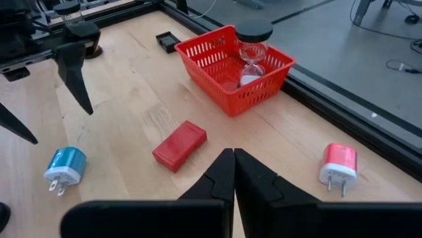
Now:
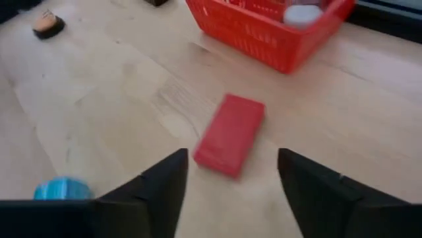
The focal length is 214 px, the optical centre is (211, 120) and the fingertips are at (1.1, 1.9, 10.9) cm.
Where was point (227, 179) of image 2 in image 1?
[169, 172]
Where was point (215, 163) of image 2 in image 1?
[164, 159]
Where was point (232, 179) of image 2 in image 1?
[172, 173]
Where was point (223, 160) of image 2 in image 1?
[168, 158]
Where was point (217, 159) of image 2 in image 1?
[166, 157]
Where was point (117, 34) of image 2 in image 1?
[135, 66]
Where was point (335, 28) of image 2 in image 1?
[270, 93]
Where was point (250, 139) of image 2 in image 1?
[191, 151]
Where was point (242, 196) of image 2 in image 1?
[175, 184]
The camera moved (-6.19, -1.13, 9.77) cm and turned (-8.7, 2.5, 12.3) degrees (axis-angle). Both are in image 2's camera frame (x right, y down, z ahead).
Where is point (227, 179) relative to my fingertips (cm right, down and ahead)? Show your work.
In image 1: (169, 172)
Lens distortion: small
Without the rotation = (169, 172) rotated by (8.7, -2.5, -12.3) degrees = (169, 148)
Shift in x = 169 - 227 = -58 px
Pixels from centre = 169 - 211 = -42 px
Depth = (focal length * move right - pixels from centre * move ahead) / shift = (214 * (-6.19) - (-42) * 9.77) / (-58) = (-1324.66 - (-410.34)) / (-58) = -914.32 / (-58) = 15.8 cm
Right of the camera = (x - centre x) * depth / focal length = (227 - 211) * 15.8 / 214 = 1.2 cm
Down from the camera = (y - centre y) * depth / focal length = (179 - 120) * 15.8 / 214 = 4.4 cm
Offset = (right, down, depth) - fingertips = (1.2, 4.4, 15.8) - (1.1, 1.9, 10.9) = (0.1, 2.5, 4.9) cm
Between the fingers? no
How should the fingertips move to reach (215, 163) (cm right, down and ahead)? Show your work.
In image 1: (164, 159)
Lens distortion: small
Without the rotation = (164, 159) rotated by (8.7, -2.5, -12.3) degrees = (161, 137)
Shift in x = 161 - 215 = -54 px
Pixels from centre = 161 - 211 = -50 px
Depth = (focal length * move right - pixels from centre * move ahead) / shift = (214 * (-6.19) - (-50) * 9.77) / (-54) = (-1324.66 - (-488.5)) / (-54) = -836.16 / (-54) = 15.5 cm
Right of the camera = (x - centre x) * depth / focal length = (215 - 211) * 15.5 / 214 = 0.3 cm
Down from the camera = (y - centre y) * depth / focal length = (163 - 120) * 15.5 / 214 = 3.1 cm
Offset = (right, down, depth) - fingertips = (0.3, 3.1, 15.5) - (1.1, 1.9, 10.9) = (-0.8, 1.2, 4.6) cm
Between the fingers? no
